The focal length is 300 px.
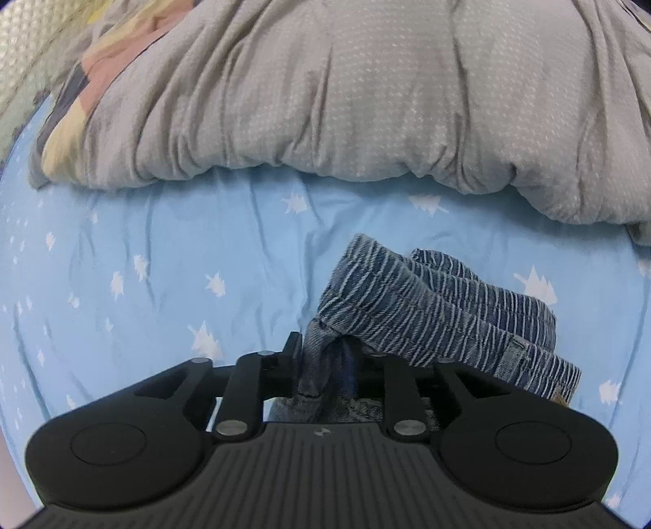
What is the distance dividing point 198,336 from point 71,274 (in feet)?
0.879

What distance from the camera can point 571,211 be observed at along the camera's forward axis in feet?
0.558

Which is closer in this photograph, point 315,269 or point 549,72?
point 549,72

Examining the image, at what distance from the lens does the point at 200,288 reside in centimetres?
27.3

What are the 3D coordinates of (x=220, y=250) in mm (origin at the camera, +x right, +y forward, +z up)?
(-101, 277, 16)

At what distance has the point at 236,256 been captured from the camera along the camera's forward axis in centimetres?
27.2

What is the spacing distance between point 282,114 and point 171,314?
21.4 cm

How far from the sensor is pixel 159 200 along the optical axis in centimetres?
31.0

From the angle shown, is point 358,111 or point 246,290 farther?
point 246,290

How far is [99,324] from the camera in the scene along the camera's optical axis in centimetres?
29.7

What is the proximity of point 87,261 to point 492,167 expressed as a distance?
47.0 cm

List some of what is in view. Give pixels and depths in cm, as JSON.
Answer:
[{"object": "star-print bed sheet", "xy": [163, 252], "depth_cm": 29.3}]

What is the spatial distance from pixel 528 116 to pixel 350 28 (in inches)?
5.28

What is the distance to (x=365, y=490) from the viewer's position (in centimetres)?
4.0

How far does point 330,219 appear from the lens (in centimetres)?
25.9

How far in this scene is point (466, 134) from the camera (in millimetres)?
173

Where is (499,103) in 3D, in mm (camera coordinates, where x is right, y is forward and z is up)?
(107, 145, 101)

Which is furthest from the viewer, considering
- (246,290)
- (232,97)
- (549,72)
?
(246,290)
